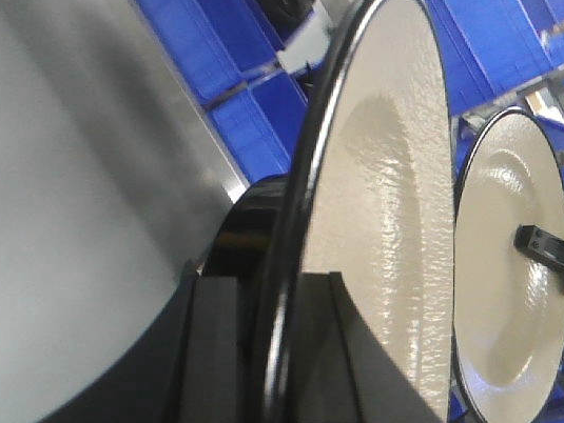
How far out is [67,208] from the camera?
1335mm

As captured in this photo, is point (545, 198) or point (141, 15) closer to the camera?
point (545, 198)

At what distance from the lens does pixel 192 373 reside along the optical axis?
0.084 metres

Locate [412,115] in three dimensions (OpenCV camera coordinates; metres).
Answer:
(0.054, -0.040, 0.215)

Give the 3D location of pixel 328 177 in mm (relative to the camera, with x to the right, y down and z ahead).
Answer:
(16, -11, 173)

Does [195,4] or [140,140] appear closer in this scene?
[195,4]

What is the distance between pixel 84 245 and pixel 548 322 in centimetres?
113.8

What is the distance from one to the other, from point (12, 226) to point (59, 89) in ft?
1.706

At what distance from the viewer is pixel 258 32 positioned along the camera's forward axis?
1445mm

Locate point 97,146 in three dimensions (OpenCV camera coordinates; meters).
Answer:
(-0.560, -0.197, 1.548)

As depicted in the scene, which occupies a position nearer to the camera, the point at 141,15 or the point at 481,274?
the point at 481,274

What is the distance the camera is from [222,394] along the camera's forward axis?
0.081m

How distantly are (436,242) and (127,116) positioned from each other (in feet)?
5.272

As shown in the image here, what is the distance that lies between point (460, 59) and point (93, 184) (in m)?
1.238

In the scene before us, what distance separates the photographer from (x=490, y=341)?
0.391m

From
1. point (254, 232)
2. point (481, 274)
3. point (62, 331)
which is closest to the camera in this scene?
point (254, 232)

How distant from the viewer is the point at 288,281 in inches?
3.52

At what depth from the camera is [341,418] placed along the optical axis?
76mm

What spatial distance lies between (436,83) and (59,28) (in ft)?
5.458

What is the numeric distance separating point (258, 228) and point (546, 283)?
0.390 metres

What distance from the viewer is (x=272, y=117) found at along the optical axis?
4.957 feet

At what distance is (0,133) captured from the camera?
122.3cm

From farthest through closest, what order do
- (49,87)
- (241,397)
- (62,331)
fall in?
(49,87) → (62,331) → (241,397)
